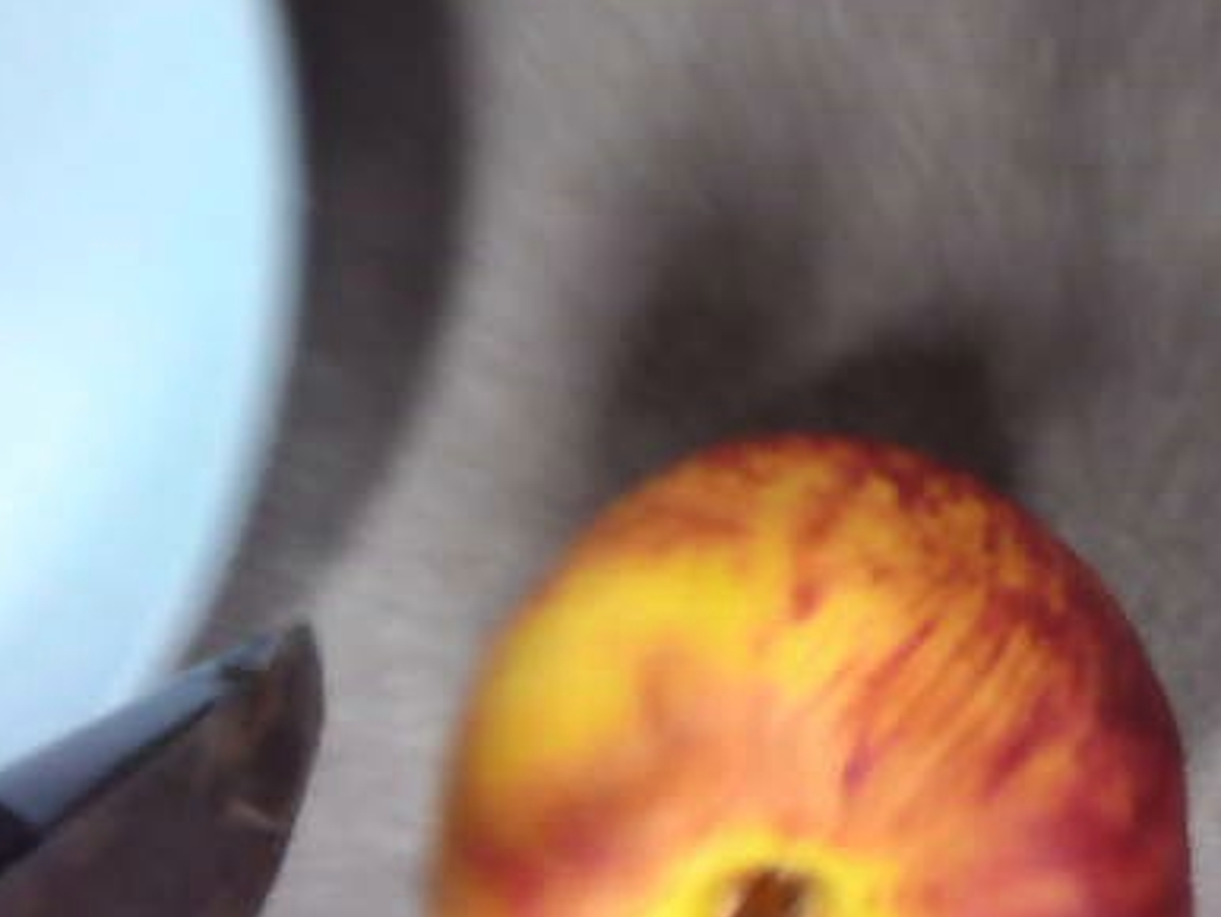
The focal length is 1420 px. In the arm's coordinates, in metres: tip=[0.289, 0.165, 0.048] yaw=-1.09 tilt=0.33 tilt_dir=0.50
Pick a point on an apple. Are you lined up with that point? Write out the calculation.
Apple: at (814, 788)
Going straight down, the gripper lands at: (821, 663)
Gap right in the picture: about 0.000 m
Gap up in the picture: about -0.004 m
Picture right, in the arm's axes = (cos(yaw), sin(yaw)) = (cos(-1.09), sin(-1.09)) = (0.462, -0.887)
Picture up, in the arm's axes = (-sin(yaw), cos(yaw)) = (0.887, 0.462)
Move = gap right * picture right + gap up * picture up = 0.000 * (0.462, -0.887) + (-0.004) * (0.887, 0.462) = (-0.004, -0.002) m
New position = tip + move = (0.289, 0.165) + (-0.004, -0.002) = (0.285, 0.163) m
Length of the move = sqrt((-0.004)^2 + (-0.002)^2) = 0.004 m
Lined up (within 0.02 m)? 0.004 < 0.02, so yes
